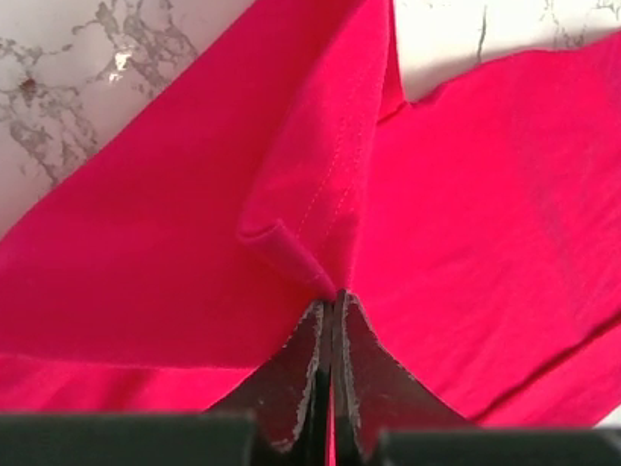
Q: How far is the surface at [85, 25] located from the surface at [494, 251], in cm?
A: Somewhere around 23.6 cm.
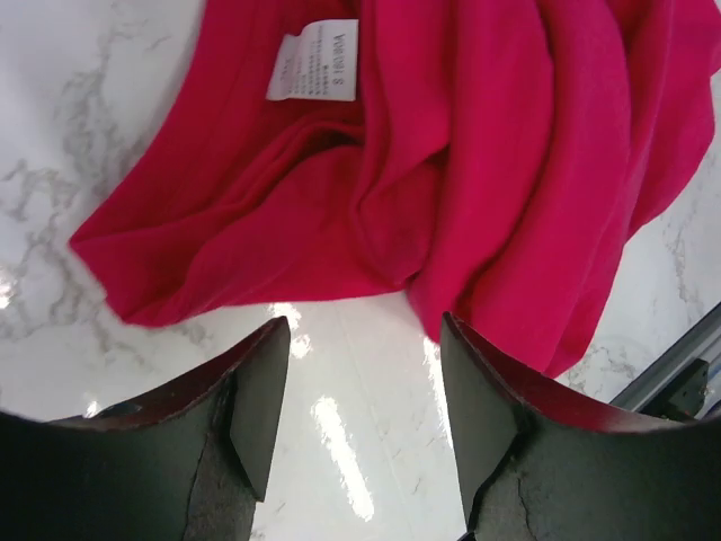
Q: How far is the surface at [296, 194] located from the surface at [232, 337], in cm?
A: Somewhere around 6.7 cm.
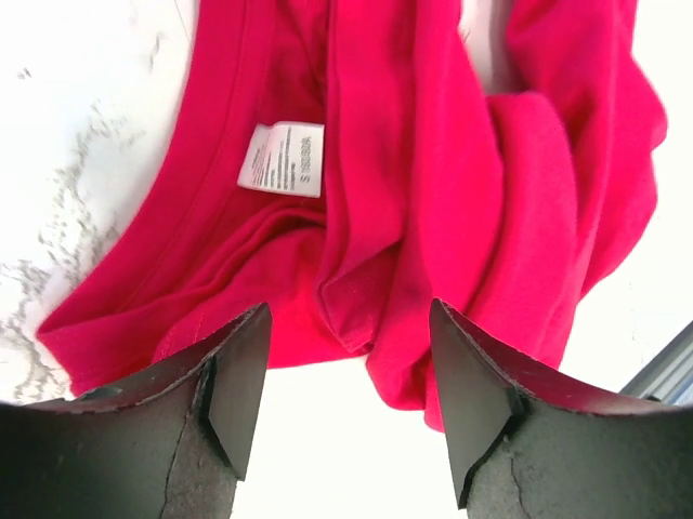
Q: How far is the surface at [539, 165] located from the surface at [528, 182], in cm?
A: Somewhere around 1.0 cm.
